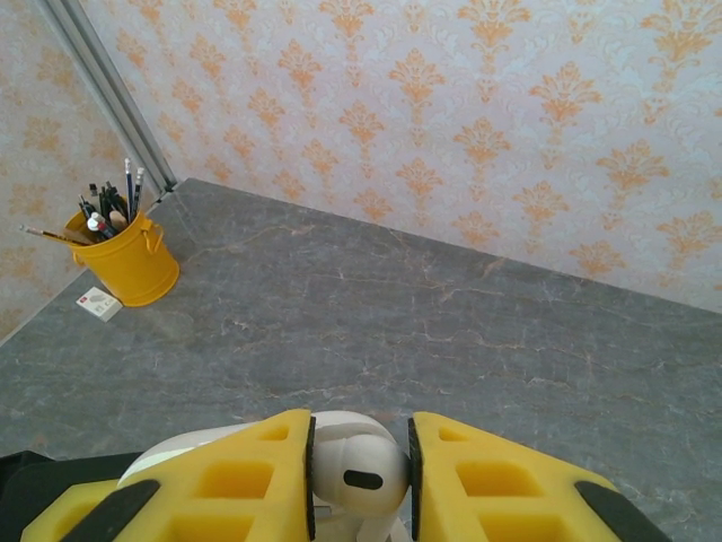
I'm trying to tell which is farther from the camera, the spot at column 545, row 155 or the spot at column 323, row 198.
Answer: The spot at column 323, row 198.
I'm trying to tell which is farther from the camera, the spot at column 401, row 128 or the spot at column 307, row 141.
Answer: The spot at column 307, row 141.
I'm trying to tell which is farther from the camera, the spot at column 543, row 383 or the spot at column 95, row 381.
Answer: The spot at column 95, row 381.
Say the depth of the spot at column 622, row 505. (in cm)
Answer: 5.8 centimetres.
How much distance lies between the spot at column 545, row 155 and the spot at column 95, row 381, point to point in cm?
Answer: 56.4 centimetres.
